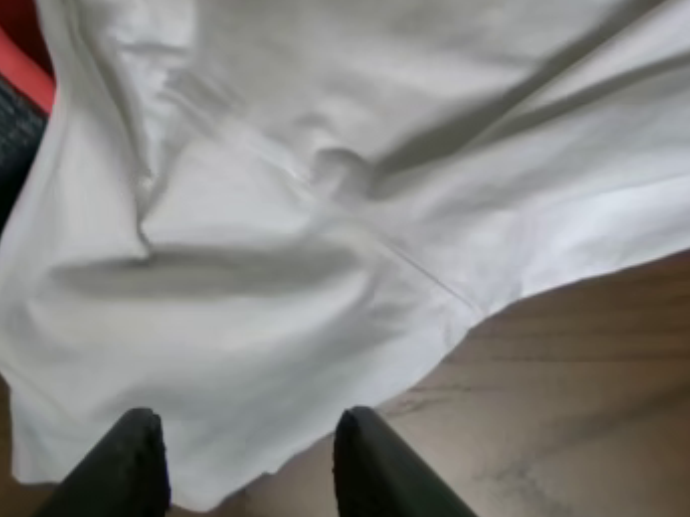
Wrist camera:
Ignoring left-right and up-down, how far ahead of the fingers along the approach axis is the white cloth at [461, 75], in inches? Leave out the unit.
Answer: 6.2
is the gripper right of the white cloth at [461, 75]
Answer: no
